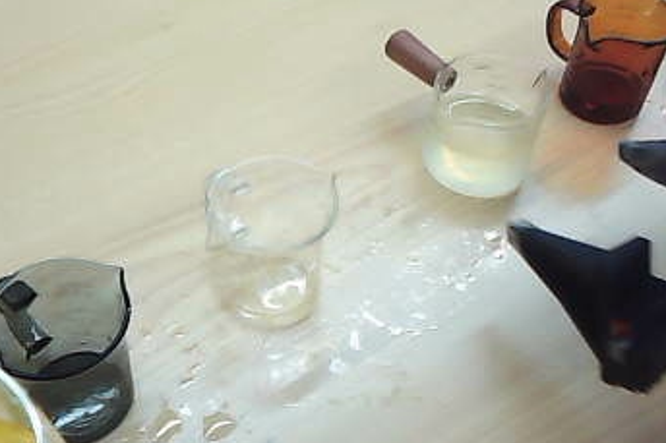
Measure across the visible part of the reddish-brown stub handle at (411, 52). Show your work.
True span ~ 3.7 cm
Opposite edges: (389, 37), (438, 72)
Span in pixels = sqrt((438 - 389)**2 + (72 - 37)**2) = 60 px
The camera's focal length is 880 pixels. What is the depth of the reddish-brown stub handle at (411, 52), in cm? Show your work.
Distance from the camera = focal length * true span / span in pixels = 880 * 3.7 / 60 = 54.3 cm
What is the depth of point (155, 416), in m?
0.39
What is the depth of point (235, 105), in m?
0.54
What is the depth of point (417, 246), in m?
0.46
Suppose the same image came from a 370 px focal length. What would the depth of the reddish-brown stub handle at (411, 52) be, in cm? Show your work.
Distance from the camera = focal length * true span / span in pixels = 370 * 3.7 / 60 = 22.8 cm
